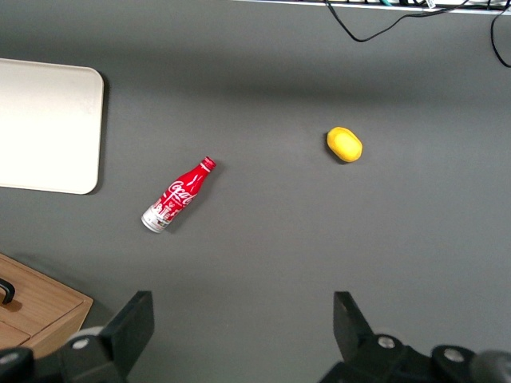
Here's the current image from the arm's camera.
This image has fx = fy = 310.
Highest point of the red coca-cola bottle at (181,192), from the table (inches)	2.0
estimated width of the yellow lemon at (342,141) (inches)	2.0
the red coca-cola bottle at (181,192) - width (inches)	2.0
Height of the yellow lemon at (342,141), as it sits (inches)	1.8
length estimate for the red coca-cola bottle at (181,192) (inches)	7.6
